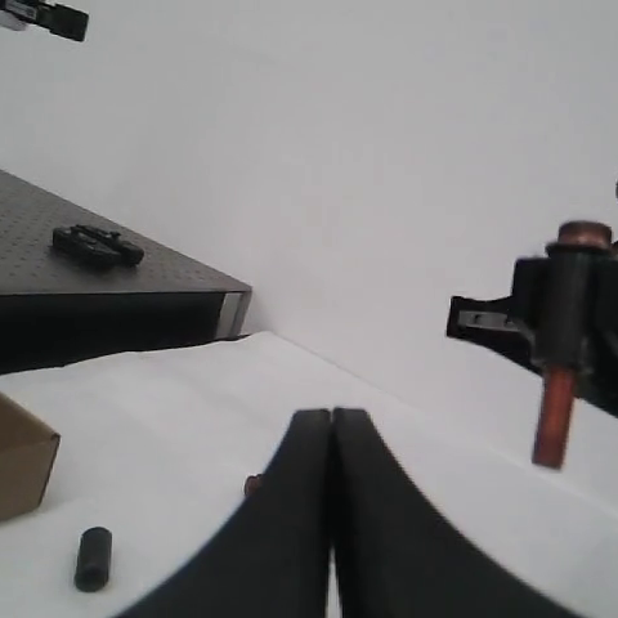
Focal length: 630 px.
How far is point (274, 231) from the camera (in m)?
0.947
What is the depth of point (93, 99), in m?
1.100
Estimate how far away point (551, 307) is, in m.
0.192
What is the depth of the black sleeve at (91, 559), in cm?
34.4
